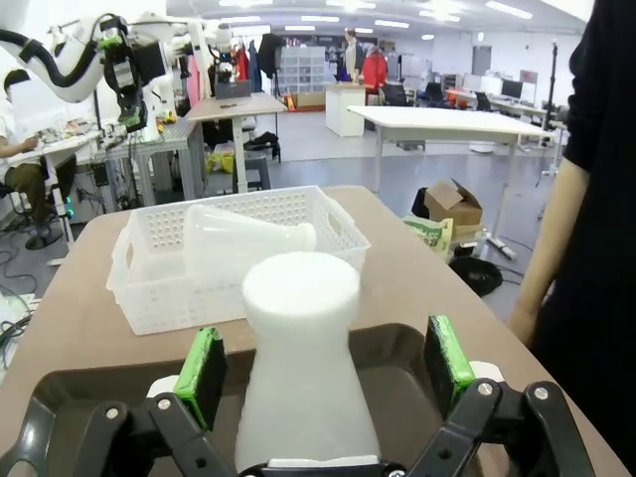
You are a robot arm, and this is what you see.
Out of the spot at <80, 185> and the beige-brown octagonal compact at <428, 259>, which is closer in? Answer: No beige-brown octagonal compact in this image
